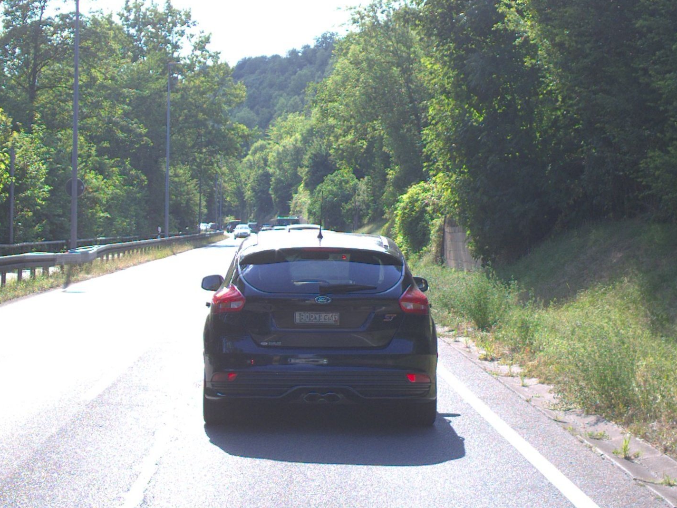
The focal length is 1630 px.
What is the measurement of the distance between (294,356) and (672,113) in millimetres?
14080

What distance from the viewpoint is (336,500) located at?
9.07m

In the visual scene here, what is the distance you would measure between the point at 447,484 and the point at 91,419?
3952 millimetres

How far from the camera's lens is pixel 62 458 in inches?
414

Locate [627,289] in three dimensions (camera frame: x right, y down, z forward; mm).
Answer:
(4137, 509, 23397)

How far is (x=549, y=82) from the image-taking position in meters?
32.7

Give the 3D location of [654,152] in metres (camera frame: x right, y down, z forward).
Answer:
(5.18, -1.65, 26.78)

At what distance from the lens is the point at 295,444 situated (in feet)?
37.1

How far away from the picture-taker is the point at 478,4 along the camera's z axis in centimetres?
3473

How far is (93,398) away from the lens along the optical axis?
558 inches

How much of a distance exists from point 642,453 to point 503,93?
22415mm

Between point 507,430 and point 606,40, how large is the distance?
46.9 feet

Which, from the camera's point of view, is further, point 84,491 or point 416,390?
point 416,390

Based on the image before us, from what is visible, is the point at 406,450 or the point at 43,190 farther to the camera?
the point at 43,190

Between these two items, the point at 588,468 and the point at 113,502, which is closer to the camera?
the point at 113,502

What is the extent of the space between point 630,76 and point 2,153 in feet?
93.1

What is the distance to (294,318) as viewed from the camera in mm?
11605

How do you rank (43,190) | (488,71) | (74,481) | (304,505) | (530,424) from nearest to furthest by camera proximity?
(304,505) < (74,481) < (530,424) < (488,71) < (43,190)

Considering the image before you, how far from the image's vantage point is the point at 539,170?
3365 centimetres

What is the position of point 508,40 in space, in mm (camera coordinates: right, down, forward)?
(3613, -4491, 34616)

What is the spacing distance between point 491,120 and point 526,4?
13.1 feet

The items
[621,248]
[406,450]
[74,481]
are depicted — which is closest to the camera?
[74,481]

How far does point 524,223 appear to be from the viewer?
112ft
